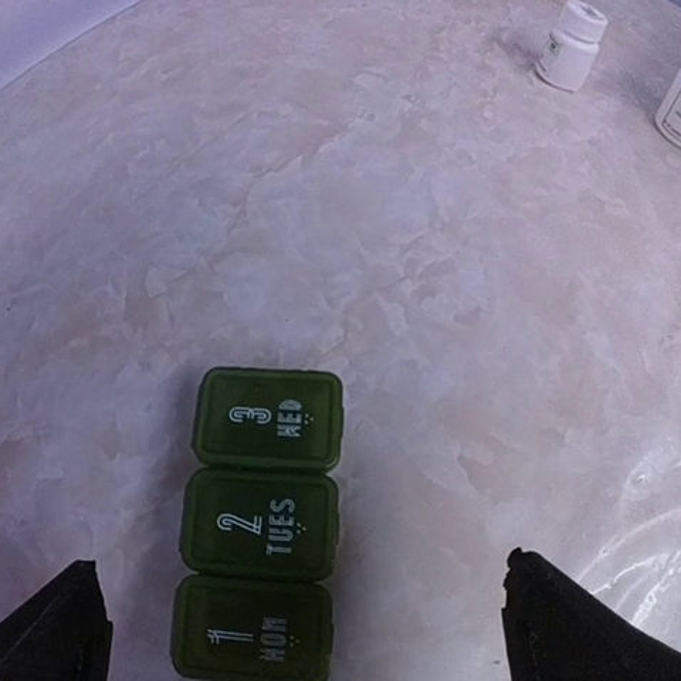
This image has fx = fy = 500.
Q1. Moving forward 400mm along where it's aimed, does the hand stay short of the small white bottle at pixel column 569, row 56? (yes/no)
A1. no

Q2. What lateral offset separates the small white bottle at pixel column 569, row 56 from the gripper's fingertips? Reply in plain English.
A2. The lateral move that lines the hand up with the small white bottle at pixel column 569, row 56 is 149mm right.

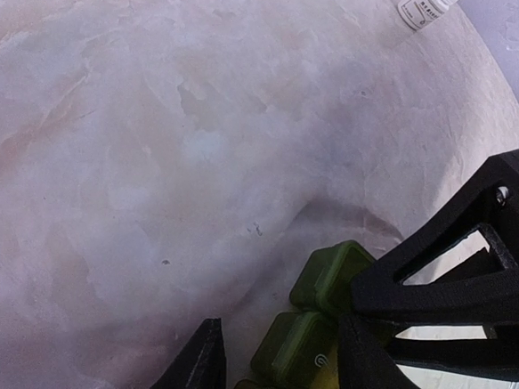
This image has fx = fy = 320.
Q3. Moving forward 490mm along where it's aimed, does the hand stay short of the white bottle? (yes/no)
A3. no

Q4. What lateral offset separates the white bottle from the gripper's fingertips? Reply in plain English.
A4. The lateral move that lines the hand up with the white bottle is 130mm right.

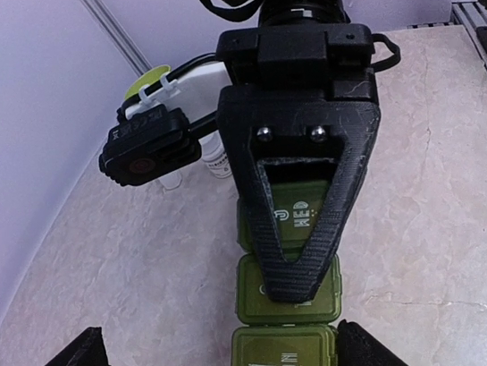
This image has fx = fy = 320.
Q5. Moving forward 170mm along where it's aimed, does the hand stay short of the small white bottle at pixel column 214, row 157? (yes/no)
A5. yes

